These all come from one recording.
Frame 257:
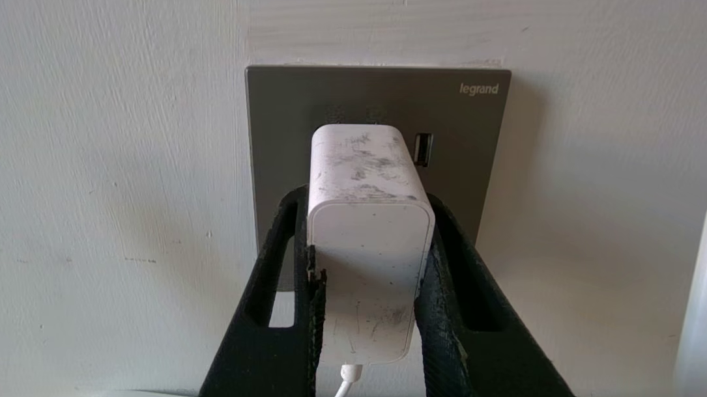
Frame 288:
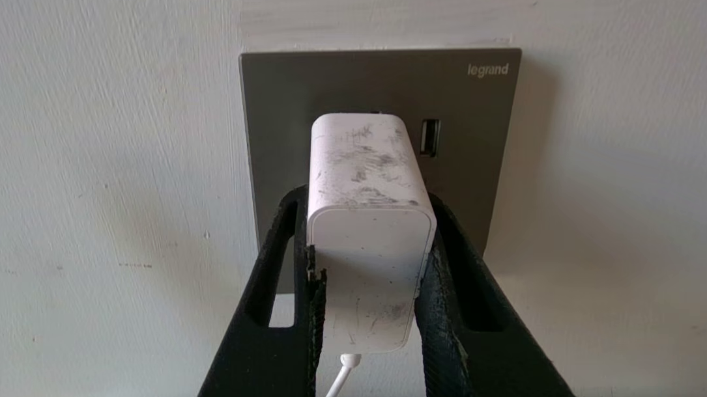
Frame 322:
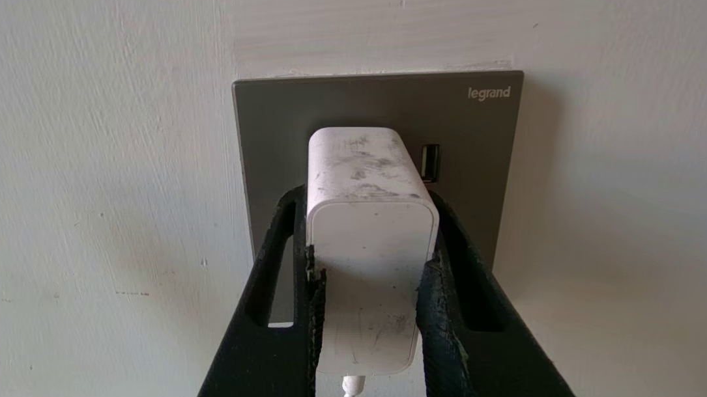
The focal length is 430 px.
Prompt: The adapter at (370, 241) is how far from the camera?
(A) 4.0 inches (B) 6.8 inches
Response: (A) 4.0 inches

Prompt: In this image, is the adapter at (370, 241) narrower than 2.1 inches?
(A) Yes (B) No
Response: (A) Yes

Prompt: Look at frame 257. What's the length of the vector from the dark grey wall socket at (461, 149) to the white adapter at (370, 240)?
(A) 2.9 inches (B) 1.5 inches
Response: (A) 2.9 inches

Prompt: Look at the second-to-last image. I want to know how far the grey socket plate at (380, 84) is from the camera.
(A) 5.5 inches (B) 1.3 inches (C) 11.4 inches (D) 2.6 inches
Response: (A) 5.5 inches

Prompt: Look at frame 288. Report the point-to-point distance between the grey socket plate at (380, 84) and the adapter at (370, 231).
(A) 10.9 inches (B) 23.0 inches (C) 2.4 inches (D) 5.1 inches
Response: (C) 2.4 inches

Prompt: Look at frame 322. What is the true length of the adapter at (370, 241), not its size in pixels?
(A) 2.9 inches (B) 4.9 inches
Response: (A) 2.9 inches

